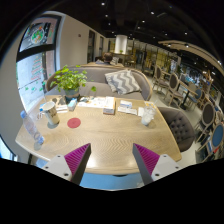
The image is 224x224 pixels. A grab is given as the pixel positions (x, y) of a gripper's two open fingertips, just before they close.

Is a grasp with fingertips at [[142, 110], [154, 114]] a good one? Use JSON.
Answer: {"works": true}

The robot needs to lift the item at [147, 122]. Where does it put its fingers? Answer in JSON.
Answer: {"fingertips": [[142, 109], [154, 115]]}

